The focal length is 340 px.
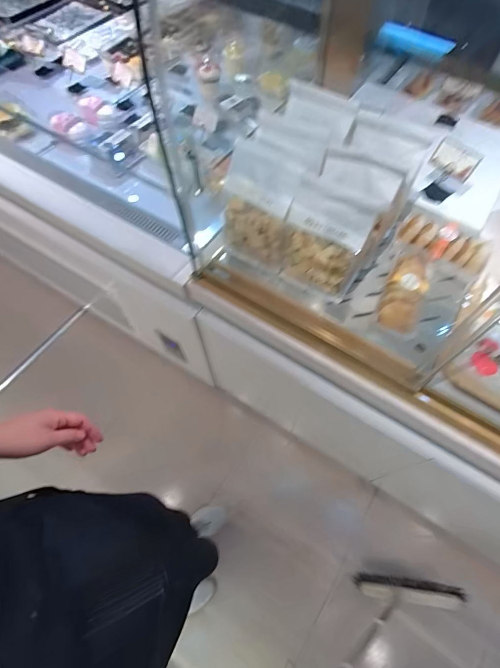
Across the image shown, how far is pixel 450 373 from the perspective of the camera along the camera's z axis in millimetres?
636

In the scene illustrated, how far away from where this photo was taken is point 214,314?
0.869 meters

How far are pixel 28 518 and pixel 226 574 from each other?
2.952ft

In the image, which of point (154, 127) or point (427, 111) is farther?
point (154, 127)

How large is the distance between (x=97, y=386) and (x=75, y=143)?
843mm

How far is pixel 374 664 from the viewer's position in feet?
3.148

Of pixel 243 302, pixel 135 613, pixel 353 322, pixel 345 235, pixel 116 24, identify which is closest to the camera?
pixel 135 613

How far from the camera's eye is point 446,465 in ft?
2.228

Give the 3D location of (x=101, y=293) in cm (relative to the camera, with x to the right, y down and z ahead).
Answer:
(-58.4, -14.8, 142.2)

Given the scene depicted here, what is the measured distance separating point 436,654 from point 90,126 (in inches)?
75.72

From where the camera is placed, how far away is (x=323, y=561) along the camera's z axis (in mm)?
1025

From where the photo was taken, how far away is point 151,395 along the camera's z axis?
1.403m

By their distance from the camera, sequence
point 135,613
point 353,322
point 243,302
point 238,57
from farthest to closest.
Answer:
point 238,57, point 243,302, point 353,322, point 135,613

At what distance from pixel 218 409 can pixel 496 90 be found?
4.600 ft

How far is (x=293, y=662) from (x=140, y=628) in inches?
35.65

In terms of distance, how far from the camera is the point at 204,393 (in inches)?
55.22

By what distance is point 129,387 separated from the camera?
1415mm

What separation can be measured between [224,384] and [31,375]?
76.6 cm

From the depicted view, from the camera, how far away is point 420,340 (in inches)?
24.62

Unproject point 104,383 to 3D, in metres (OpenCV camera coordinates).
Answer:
(-0.587, 0.213, 1.423)

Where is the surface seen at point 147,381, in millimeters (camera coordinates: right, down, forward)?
(-417, 206, 1435)

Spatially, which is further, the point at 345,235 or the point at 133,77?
the point at 133,77

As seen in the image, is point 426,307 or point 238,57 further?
point 238,57
